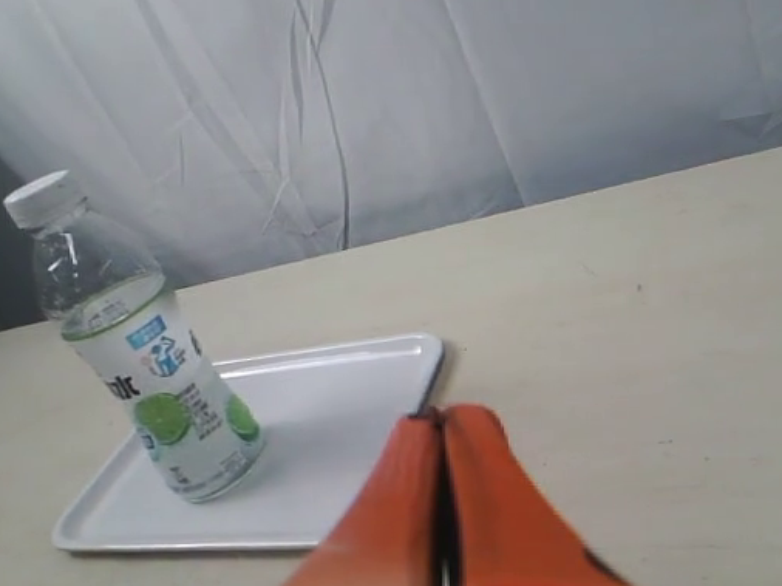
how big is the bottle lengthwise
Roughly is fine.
0.23 m
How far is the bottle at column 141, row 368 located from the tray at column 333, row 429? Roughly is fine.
0.14 m
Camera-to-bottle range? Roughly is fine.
0.47 m
